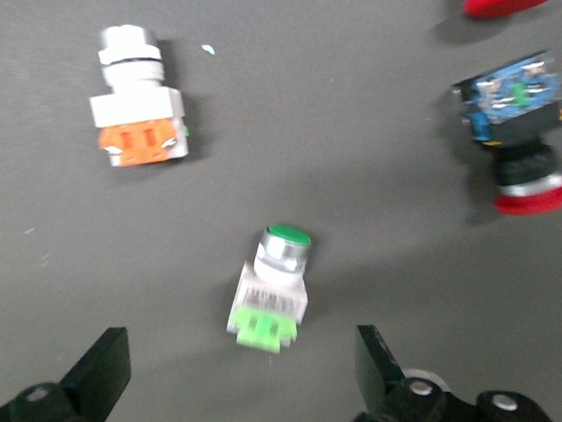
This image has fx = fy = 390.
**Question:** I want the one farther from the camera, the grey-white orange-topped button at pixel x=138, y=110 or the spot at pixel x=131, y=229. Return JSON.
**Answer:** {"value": "spot at pixel x=131, y=229"}

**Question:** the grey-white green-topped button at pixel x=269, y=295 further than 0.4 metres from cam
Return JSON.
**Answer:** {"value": false}

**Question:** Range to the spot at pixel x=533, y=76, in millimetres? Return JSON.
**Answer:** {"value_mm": 186}

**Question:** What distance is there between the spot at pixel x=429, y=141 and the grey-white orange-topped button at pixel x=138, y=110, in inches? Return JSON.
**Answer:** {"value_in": 6.1}

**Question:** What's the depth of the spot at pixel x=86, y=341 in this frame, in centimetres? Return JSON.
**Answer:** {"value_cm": 23.6}

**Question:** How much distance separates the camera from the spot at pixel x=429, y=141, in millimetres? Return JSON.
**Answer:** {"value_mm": 217}

